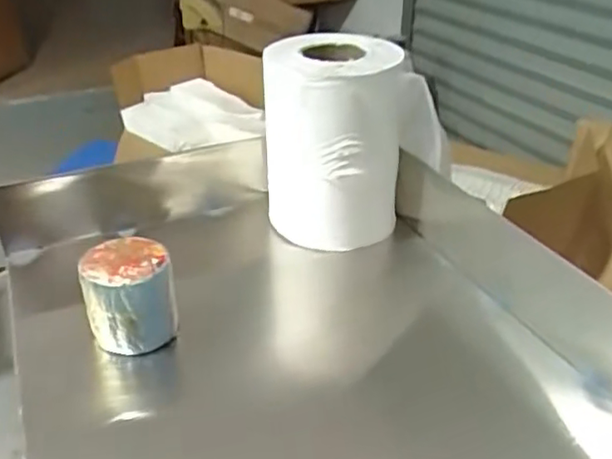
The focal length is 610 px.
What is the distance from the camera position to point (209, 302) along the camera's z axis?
92.2cm

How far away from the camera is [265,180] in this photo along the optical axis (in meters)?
0.854

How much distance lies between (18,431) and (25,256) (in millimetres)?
1086

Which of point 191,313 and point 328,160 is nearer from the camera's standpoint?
point 328,160

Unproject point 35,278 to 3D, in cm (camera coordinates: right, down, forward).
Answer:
(-37.5, 6.8, 84.4)

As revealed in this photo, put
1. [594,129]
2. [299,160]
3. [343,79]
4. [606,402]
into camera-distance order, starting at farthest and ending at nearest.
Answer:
1. [594,129]
2. [299,160]
3. [343,79]
4. [606,402]

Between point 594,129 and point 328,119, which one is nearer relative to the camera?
point 328,119

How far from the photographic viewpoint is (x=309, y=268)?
2.666ft

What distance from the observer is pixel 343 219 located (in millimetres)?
766

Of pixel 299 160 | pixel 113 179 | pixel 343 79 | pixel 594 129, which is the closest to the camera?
pixel 343 79

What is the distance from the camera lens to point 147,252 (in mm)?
609

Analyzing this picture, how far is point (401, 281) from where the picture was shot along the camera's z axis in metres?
0.817

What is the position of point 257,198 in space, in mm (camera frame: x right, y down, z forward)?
(-69, -44, 869)

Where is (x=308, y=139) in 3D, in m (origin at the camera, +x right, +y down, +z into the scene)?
(0.002, -0.105, 0.712)

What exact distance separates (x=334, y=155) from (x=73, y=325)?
1.543 feet

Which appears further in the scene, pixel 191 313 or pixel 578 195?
pixel 578 195

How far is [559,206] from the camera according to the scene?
137.5 cm

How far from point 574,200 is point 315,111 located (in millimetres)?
930

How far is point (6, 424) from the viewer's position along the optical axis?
160.8 centimetres

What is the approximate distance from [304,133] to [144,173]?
0.256 m

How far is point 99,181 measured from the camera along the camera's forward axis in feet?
2.773

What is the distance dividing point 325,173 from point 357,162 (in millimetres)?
40

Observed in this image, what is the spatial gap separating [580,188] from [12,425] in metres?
1.537
